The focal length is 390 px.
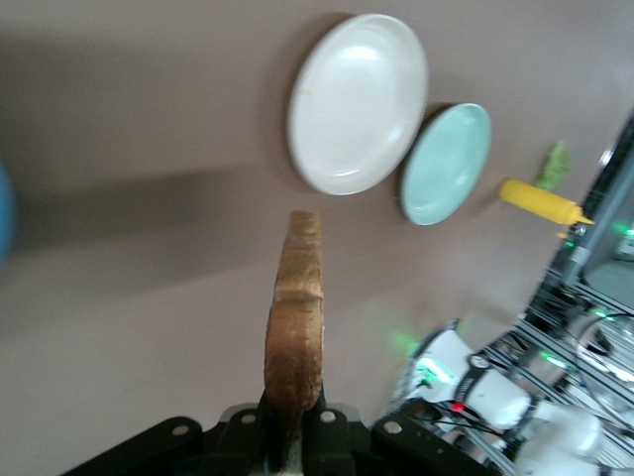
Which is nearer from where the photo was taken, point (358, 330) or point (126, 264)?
point (126, 264)

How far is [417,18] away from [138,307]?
459mm

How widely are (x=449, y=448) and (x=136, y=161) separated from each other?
32.5cm

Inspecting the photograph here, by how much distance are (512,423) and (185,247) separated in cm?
99.3

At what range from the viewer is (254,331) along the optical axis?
0.541 metres

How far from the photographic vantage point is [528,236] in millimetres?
1163

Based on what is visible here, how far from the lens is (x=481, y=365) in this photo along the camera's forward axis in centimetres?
102.8

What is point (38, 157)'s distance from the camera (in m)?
0.284

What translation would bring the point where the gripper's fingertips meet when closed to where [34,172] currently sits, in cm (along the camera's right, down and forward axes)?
(-20.5, -11.5, 12.2)

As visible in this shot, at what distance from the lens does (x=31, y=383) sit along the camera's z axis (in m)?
0.365

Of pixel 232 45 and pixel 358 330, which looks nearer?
pixel 232 45

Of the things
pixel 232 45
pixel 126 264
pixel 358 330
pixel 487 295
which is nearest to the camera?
pixel 232 45

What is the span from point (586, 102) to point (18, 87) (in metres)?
1.117

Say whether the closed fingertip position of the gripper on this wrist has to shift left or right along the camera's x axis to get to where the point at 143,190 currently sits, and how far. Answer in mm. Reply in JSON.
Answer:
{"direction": "left", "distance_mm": 150}

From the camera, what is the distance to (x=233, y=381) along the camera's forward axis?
56.6 centimetres

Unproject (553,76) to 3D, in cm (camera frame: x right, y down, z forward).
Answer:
(46.2, -32.7, 75.4)

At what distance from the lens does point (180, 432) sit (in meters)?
0.108

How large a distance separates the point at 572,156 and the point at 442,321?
22.98 inches

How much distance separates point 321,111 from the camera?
419 millimetres

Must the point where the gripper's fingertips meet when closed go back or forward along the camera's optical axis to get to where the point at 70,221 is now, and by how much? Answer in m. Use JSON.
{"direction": "forward", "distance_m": 0.155}

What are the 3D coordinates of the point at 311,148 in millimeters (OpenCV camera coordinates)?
(-10, -105, 429)

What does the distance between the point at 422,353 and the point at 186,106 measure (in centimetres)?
88.6

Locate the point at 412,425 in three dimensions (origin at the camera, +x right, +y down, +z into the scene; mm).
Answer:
(26, 53, 109)

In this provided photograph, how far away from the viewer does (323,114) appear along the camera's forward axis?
422mm

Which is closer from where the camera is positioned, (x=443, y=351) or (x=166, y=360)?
(x=166, y=360)

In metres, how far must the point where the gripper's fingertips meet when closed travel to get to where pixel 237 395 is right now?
0.472

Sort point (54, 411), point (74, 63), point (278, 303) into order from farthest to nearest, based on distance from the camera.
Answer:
point (54, 411) → point (74, 63) → point (278, 303)
